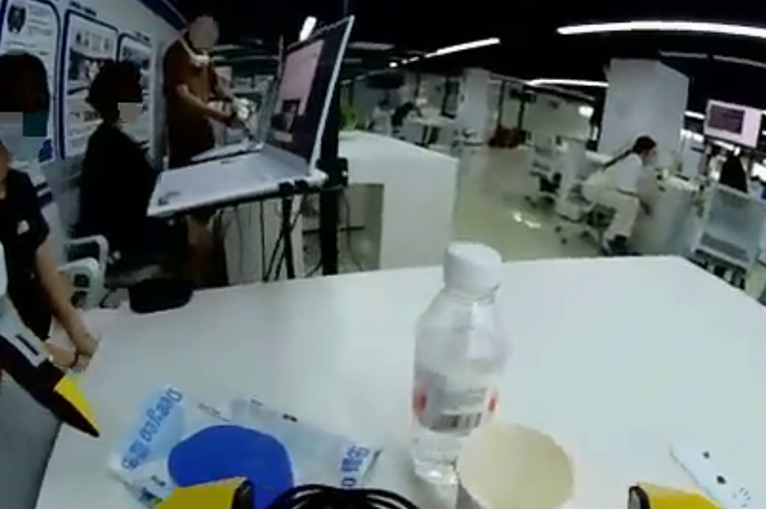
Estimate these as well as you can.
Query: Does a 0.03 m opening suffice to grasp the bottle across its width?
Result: No
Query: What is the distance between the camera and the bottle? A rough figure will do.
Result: Its depth is about 0.23 m.
